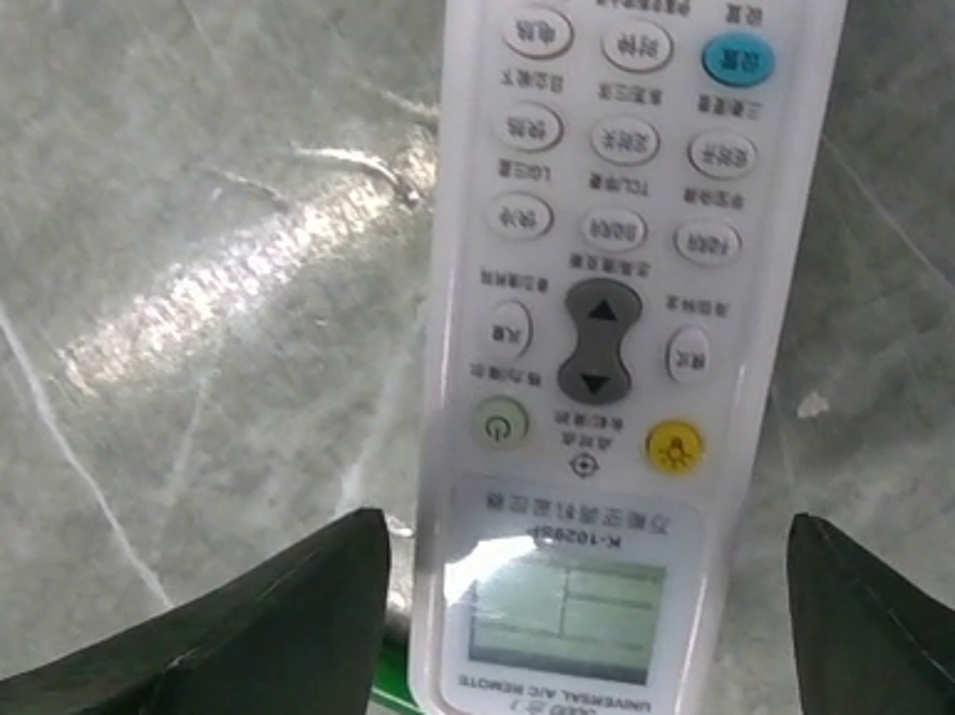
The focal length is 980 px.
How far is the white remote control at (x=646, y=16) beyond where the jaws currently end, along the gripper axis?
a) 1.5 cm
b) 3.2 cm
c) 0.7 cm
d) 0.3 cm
b

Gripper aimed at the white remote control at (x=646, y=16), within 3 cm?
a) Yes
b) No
b

